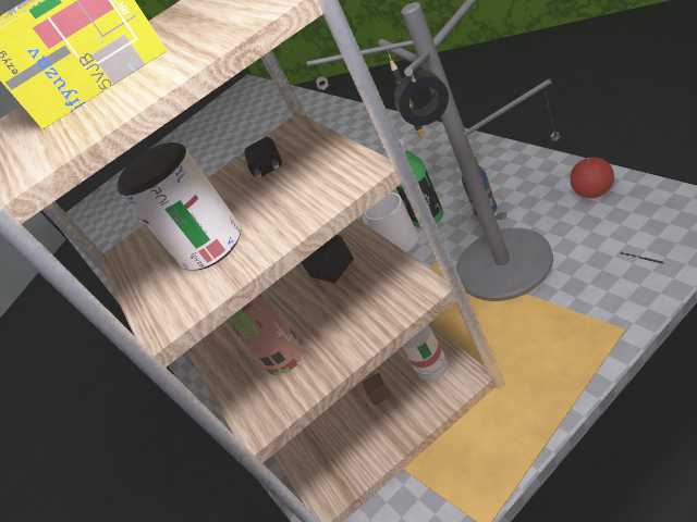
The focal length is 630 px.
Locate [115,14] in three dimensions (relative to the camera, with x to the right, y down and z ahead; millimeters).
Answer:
(-194, -205, 521)

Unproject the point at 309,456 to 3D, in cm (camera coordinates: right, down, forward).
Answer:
(-5.4, 27.2, 87.0)

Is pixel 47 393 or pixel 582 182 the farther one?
pixel 47 393

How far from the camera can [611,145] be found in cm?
211.4

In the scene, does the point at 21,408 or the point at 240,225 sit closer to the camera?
the point at 240,225

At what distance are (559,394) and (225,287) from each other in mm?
463

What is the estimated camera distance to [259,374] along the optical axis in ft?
2.479

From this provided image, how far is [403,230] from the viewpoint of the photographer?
109.2 centimetres

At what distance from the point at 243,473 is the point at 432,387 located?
1096 millimetres

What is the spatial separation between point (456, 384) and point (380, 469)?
153 millimetres

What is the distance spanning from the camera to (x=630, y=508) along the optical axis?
1.307 meters

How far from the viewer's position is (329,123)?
1.582m

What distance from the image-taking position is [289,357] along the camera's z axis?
0.723m

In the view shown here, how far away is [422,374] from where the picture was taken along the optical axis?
87.0 centimetres

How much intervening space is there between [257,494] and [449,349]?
1.039 m

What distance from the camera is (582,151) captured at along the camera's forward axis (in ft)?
7.061

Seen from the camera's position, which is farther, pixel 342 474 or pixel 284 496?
pixel 342 474
